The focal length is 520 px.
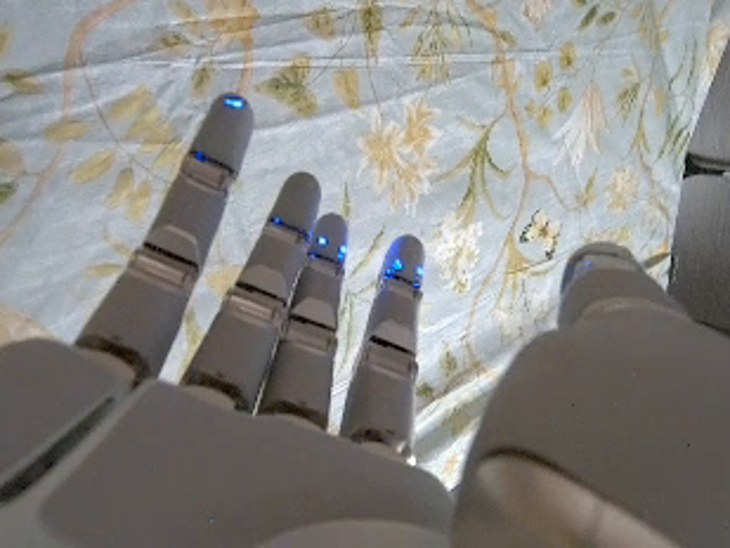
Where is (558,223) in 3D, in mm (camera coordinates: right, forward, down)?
(257, 722, -61)

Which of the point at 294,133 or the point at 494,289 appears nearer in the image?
the point at 294,133

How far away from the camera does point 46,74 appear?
332 mm

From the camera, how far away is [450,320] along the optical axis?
0.637 m

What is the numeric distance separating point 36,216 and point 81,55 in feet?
0.340

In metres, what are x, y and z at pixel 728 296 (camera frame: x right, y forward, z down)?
(1.309, 1.977, 0.079)

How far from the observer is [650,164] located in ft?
2.718

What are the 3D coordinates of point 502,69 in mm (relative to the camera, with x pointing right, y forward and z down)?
(146, 584, -203)

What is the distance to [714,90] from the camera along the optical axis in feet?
5.767

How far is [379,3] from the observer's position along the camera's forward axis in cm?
47.0

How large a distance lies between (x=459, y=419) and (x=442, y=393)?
0.055 meters

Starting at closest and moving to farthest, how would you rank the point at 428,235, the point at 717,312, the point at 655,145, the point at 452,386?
1. the point at 428,235
2. the point at 452,386
3. the point at 655,145
4. the point at 717,312

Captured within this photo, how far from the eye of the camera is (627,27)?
706mm

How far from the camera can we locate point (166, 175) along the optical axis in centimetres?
39.4

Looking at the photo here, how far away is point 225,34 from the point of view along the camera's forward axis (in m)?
0.396

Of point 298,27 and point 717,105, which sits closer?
point 298,27

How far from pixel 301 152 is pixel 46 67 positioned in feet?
0.649

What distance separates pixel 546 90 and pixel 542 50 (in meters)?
0.043

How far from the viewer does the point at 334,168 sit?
484 millimetres

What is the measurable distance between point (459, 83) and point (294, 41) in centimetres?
19.6

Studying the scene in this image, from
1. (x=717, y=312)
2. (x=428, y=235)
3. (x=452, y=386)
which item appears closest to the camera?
(x=428, y=235)

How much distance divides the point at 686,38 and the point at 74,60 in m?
0.823
